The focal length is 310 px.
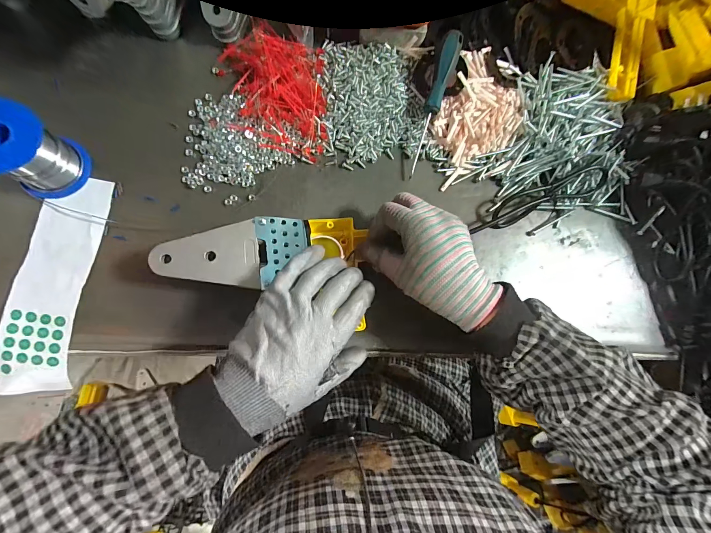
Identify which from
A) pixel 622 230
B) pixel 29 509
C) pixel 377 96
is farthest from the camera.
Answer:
pixel 622 230

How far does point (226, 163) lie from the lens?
12.90 inches

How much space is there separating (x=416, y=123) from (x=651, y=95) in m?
0.319

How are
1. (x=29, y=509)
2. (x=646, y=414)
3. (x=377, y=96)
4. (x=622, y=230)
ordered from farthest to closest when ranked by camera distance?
(x=622, y=230)
(x=377, y=96)
(x=646, y=414)
(x=29, y=509)

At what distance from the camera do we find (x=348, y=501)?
0.635 feet

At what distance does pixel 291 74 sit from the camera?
33.1cm

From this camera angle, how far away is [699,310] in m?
0.368

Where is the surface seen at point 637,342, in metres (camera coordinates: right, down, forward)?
(0.340, 0.092, 0.372)

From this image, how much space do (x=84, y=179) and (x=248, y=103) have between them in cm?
18.4

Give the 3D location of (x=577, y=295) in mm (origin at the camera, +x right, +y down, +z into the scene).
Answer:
(267, 35, 372)

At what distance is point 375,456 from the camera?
24.2 cm

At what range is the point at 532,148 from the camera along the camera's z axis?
369 millimetres

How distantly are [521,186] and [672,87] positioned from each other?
0.245 m

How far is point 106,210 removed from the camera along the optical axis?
1.033 ft

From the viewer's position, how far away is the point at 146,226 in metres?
0.322

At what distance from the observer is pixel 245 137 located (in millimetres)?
331

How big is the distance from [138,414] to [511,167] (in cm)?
42.4

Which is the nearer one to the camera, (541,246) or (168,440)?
(168,440)

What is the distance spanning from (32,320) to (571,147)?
586mm

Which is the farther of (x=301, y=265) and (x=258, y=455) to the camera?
(x=258, y=455)

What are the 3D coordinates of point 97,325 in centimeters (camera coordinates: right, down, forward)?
(-25.1, 5.7, 30.0)

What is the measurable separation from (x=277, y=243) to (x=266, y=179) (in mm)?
89

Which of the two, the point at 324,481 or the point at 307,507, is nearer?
the point at 307,507
